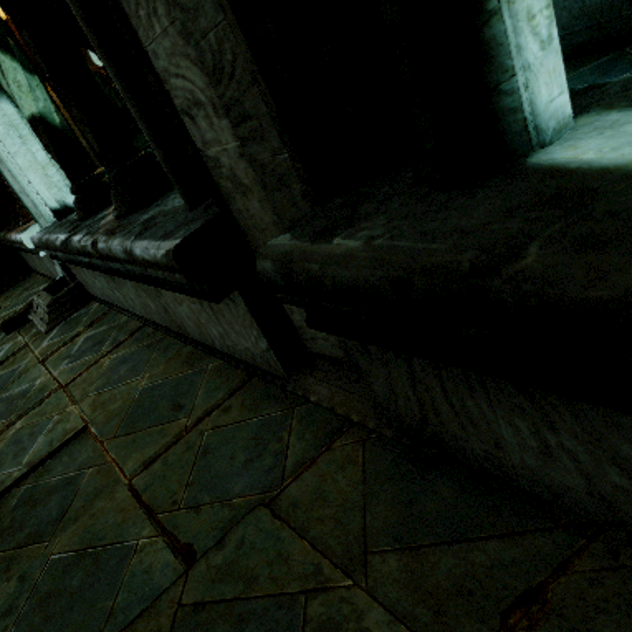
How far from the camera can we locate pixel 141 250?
6.71 feet

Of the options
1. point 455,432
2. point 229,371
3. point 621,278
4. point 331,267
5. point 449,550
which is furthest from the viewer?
point 229,371

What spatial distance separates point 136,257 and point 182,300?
49cm

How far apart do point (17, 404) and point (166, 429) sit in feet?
5.86

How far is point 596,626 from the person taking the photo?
102 cm

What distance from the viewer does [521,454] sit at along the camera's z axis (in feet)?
4.16

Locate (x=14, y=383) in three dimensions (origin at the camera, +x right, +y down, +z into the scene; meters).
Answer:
(-2.39, 0.53, 3.84)

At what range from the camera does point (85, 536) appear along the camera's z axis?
189 centimetres

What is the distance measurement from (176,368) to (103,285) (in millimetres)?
1593

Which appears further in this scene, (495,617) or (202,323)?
(202,323)

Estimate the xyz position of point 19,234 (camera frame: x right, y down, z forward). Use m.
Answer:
(-3.18, -0.87, 5.38)

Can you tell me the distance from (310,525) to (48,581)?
1.07 metres

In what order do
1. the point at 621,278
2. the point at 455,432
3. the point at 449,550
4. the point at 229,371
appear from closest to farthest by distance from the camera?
the point at 621,278, the point at 449,550, the point at 455,432, the point at 229,371

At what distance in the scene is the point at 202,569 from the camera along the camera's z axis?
1.47 m

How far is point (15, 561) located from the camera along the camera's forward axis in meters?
2.01

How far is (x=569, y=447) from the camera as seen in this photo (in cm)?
113

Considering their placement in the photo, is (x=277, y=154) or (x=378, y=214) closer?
(x=378, y=214)

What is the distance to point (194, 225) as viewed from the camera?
1.87m

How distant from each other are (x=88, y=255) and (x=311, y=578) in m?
2.28

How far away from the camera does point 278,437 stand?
1983mm

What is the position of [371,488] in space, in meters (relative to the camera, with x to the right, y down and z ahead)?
(0.16, 0.51, 1.53)

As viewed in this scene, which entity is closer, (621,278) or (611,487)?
(621,278)

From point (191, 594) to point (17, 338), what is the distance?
14.6ft
